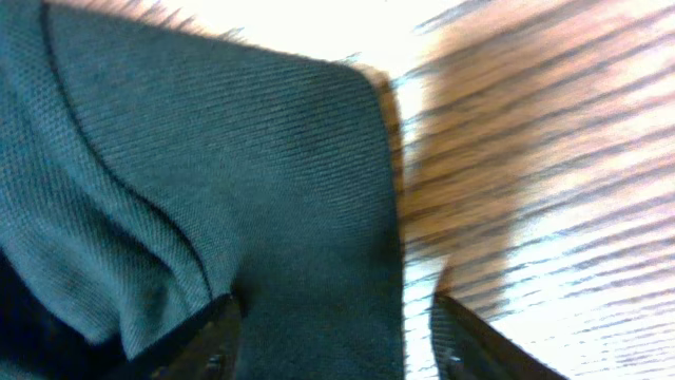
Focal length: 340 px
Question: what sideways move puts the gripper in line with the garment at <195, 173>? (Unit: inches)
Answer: 1.3 inches to the left.

